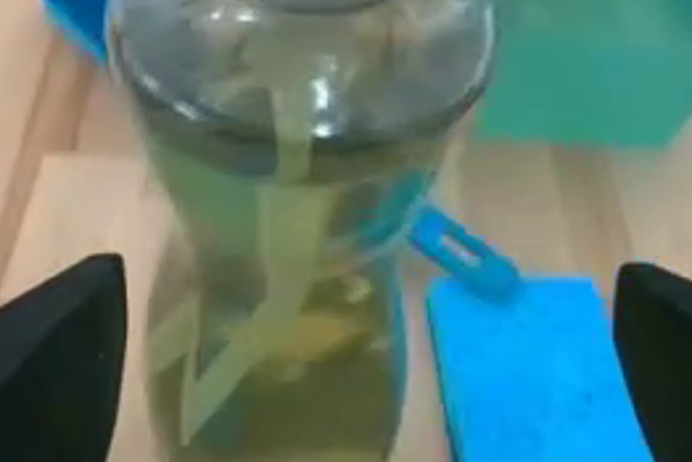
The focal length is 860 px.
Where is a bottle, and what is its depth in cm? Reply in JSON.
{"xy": [299, 19], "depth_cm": 12.1}
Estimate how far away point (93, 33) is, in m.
0.40
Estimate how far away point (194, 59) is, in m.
0.12
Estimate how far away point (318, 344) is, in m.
0.17
